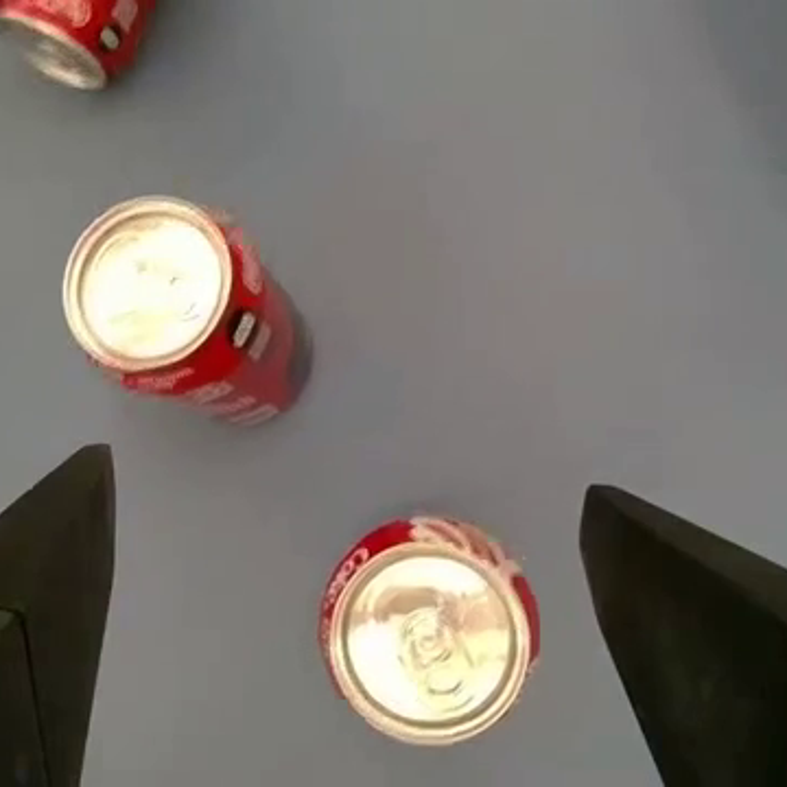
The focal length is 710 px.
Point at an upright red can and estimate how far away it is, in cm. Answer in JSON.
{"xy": [427, 626], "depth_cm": 19.0}
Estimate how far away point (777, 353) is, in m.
0.297
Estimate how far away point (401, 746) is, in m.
0.291
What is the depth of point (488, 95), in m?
0.333
